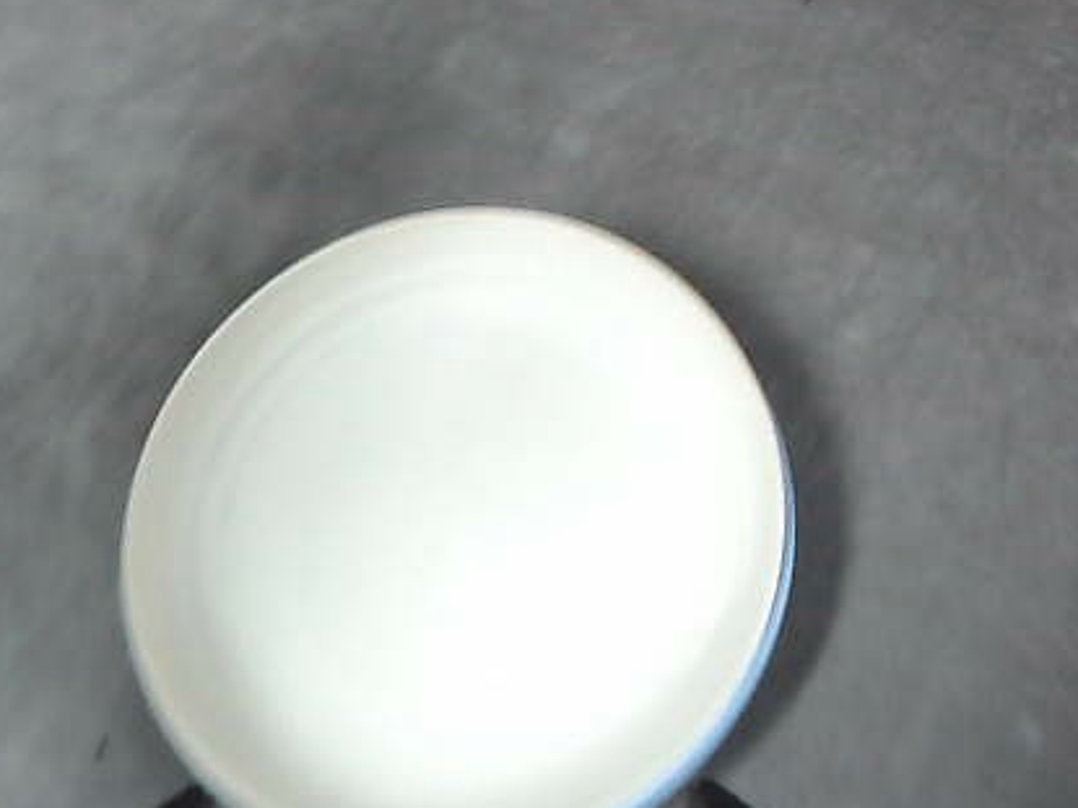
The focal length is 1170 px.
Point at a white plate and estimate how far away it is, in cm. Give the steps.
Location: (461, 518)
Opposite edges: (144, 680), (767, 413)
Size in pixels = √((767 − 144)² + (680 − 413)²) = 678 px
Real size ≈ 20.2 cm
Depth = focal length × real size ÷ size in pixels = 1170 × 20.2 ÷ 678 = 34.9 cm
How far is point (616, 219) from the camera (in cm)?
39.6
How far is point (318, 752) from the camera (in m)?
0.35
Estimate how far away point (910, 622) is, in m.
0.32
